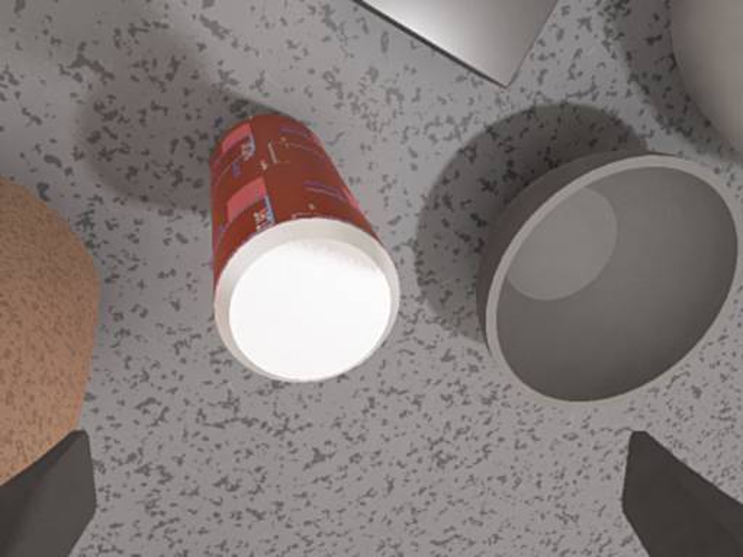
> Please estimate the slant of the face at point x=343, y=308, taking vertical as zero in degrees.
90 deg
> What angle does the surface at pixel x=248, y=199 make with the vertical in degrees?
0 deg
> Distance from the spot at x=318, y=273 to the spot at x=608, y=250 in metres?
0.229 m
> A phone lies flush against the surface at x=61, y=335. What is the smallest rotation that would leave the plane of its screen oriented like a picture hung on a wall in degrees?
1 deg
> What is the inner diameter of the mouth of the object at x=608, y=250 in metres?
0.121 m
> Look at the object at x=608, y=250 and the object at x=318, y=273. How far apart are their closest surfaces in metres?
0.067 m
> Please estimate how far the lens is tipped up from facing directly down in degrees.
30 deg
